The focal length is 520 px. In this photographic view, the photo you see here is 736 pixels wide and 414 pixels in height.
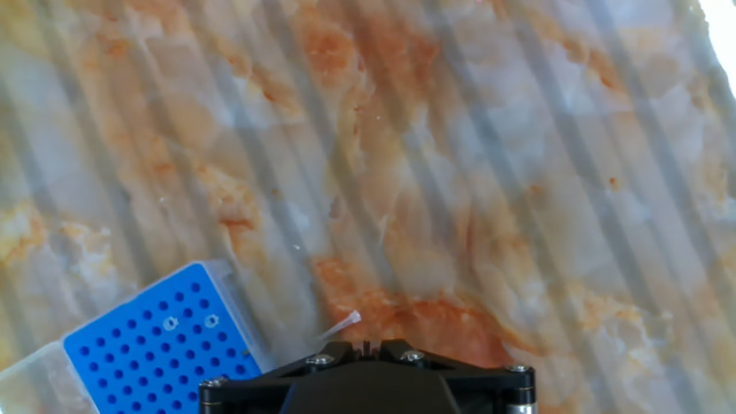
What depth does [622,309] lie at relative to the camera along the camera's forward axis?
280 mm

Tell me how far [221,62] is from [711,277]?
0.955 ft

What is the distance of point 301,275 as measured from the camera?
288 mm

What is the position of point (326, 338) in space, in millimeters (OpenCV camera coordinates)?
(-26, 69, 288)

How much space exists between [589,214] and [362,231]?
12.3 centimetres

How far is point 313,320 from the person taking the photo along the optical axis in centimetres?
28.8

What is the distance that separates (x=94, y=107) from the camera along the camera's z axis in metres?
0.294

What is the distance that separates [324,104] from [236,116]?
5.0 cm

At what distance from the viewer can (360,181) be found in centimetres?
28.7

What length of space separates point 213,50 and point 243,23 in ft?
0.073

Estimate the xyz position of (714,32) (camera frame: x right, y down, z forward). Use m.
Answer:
(0.184, -0.098, 0.279)

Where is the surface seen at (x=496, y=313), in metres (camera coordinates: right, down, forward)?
(0.067, 0.054, 0.283)

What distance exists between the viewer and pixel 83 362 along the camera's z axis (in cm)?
25.9

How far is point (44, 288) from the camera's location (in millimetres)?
295

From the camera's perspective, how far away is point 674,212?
0.279 metres

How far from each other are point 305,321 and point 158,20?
188mm

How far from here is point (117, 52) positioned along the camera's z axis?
0.294m
